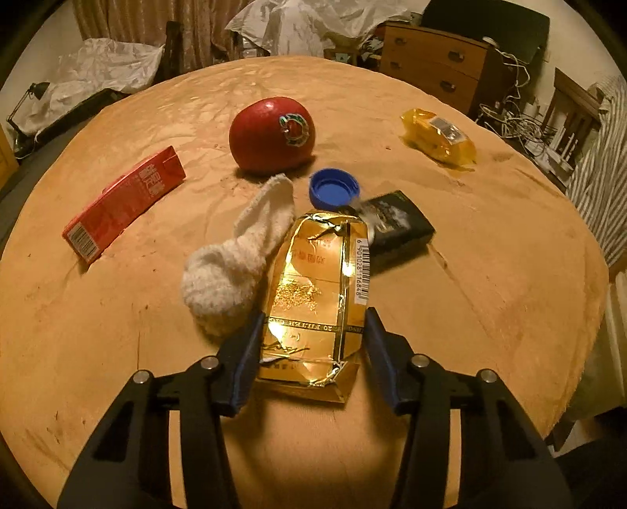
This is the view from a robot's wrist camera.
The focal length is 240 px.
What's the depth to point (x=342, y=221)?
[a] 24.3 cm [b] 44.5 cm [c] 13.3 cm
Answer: [c]
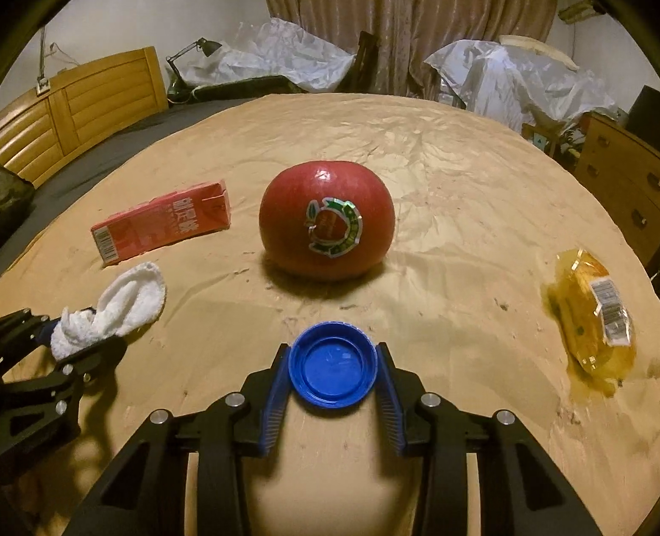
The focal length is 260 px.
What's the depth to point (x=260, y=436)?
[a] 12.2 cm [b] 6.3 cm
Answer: [b]
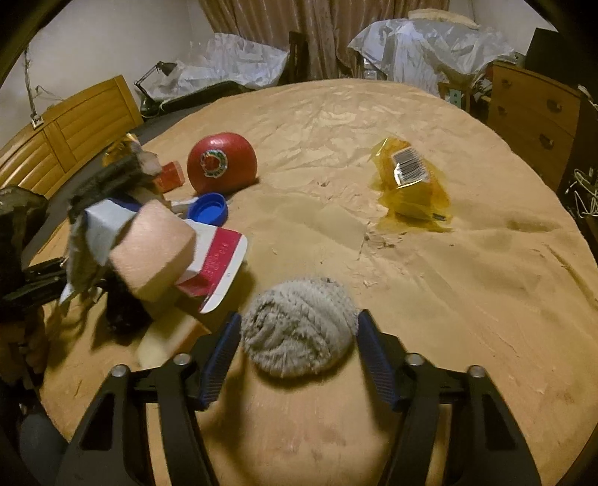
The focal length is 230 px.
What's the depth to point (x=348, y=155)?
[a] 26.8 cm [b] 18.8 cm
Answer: [a]
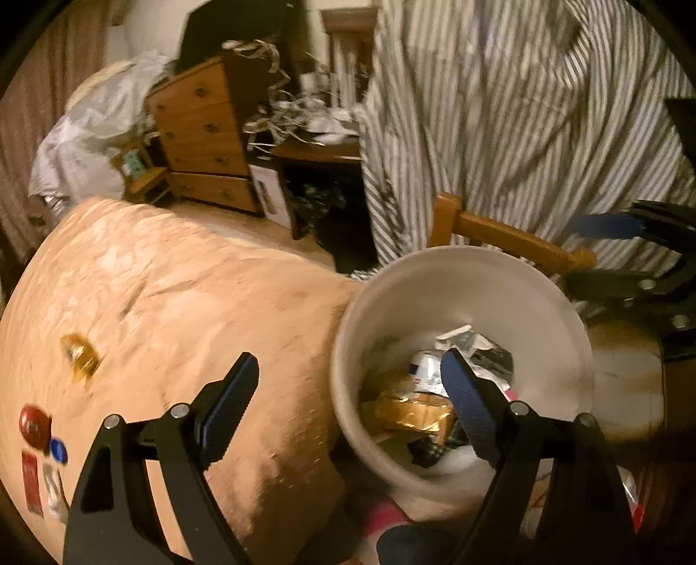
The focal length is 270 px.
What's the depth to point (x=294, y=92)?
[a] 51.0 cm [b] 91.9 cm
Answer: [b]
